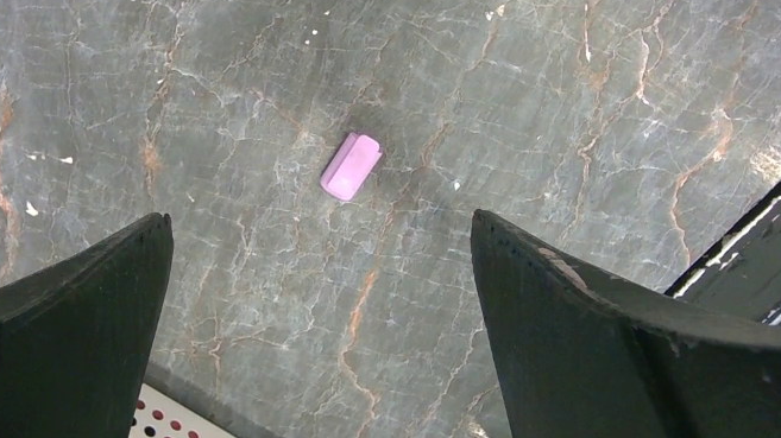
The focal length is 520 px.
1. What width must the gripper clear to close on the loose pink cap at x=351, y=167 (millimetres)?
That'd be about 23 mm.
